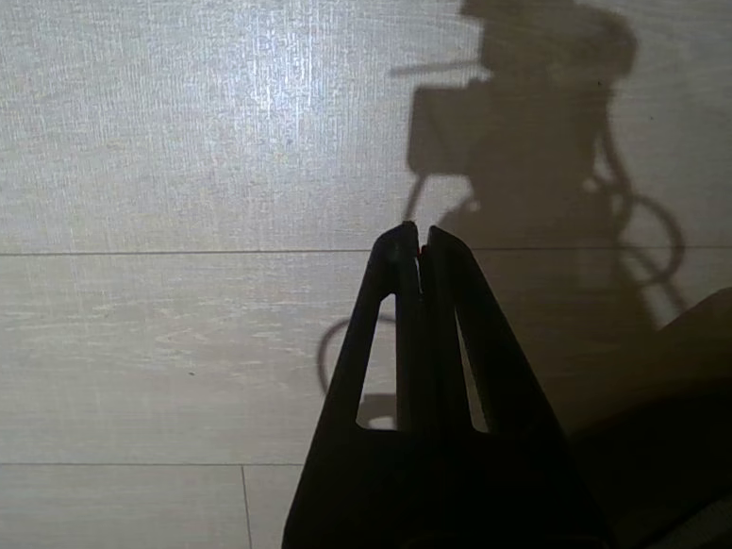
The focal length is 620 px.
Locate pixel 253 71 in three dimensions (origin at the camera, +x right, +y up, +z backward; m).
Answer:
(-0.077, 0.140, -0.421)

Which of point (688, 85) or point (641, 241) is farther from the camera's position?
point (641, 241)

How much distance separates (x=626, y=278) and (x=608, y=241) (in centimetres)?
3.4

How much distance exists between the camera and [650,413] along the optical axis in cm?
50.7

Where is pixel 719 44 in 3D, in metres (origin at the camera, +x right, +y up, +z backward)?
(0.239, 0.155, -0.410)

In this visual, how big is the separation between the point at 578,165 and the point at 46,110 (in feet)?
1.253

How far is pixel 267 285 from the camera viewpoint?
476 mm

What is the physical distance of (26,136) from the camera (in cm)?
44.0

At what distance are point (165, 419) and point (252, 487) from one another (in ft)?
0.324

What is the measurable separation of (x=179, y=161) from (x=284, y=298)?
0.128 metres

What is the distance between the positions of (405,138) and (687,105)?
19.7 cm

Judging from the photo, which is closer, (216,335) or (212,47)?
(212,47)

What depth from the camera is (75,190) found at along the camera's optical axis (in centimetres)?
45.2

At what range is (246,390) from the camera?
510 millimetres

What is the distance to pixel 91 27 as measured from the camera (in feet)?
1.355

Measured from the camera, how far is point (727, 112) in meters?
0.426

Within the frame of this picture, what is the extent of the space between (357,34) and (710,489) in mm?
343

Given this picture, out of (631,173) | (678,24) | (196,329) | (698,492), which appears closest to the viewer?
(698,492)

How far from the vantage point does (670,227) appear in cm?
45.6

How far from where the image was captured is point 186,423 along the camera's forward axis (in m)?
0.523

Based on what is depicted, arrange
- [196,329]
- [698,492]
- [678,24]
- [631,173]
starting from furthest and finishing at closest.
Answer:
[196,329], [631,173], [678,24], [698,492]

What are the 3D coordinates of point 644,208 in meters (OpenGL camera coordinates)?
(0.206, 0.049, -0.451)
